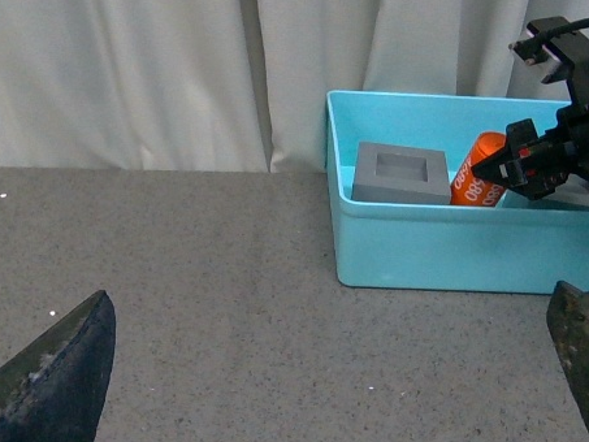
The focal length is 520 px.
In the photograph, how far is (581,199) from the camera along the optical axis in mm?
479

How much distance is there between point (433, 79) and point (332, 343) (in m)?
0.345

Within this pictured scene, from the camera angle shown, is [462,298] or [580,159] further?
[462,298]

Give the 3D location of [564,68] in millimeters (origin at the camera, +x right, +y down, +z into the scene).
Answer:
(189, -107, 364)

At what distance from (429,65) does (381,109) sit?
2.89 inches

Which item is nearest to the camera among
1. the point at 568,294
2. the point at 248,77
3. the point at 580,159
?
the point at 568,294

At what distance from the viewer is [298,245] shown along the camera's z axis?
0.547m

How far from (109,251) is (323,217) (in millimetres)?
232

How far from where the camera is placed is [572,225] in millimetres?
437

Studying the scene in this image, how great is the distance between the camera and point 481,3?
1.880 feet

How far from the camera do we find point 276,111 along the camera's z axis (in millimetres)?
592

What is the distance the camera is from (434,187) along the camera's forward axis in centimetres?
48.7

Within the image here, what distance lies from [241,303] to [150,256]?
0.114m

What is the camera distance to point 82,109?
0.600 metres

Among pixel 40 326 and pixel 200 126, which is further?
pixel 200 126

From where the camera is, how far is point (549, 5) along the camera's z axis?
58.3 cm

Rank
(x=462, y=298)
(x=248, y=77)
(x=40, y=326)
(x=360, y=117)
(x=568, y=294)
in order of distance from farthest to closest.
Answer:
1. (x=360, y=117)
2. (x=248, y=77)
3. (x=462, y=298)
4. (x=40, y=326)
5. (x=568, y=294)

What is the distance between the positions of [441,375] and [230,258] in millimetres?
226

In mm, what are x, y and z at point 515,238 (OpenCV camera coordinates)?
(188, 15, 449)

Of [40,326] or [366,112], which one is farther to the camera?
[366,112]

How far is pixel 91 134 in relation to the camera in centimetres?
61.7

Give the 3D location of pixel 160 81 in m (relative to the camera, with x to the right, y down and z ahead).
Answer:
(-0.153, -0.160, 0.584)

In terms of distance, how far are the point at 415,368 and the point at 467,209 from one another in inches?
5.31
